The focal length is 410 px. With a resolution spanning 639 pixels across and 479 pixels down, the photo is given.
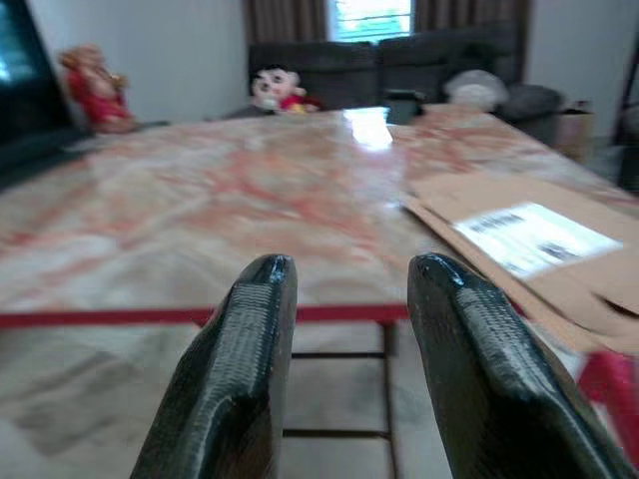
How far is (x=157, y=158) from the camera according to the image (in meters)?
0.810

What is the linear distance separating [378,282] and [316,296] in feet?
0.172

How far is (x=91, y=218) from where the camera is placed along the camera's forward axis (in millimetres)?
509

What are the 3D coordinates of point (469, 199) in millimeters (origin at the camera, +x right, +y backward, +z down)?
(161, -444, -39)

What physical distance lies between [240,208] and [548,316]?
0.351 m

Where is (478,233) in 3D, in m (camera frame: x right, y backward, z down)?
(0.143, -0.371, -0.001)

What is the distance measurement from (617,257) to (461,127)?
52.0 centimetres

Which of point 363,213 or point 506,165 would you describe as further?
point 506,165

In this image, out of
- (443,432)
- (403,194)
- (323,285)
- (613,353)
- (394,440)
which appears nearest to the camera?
(443,432)

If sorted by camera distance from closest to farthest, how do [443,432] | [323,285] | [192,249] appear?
[443,432], [323,285], [192,249]

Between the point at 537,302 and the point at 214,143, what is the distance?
0.737 m

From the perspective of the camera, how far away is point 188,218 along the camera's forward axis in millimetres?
479

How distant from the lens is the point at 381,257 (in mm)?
360

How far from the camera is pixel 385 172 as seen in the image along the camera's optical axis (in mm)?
563

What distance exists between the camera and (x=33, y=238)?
46.7 centimetres

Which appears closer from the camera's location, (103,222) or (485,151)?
(103,222)

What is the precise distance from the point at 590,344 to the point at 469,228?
6.36 inches

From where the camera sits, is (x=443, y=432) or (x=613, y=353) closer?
(x=443, y=432)

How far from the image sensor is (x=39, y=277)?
0.381m

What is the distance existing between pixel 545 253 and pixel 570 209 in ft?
0.363

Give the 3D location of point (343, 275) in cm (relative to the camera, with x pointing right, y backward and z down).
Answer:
(1.7, -34.0, 3.5)

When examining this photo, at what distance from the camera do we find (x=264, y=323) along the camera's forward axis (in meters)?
0.063

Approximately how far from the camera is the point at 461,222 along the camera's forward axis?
0.396 metres
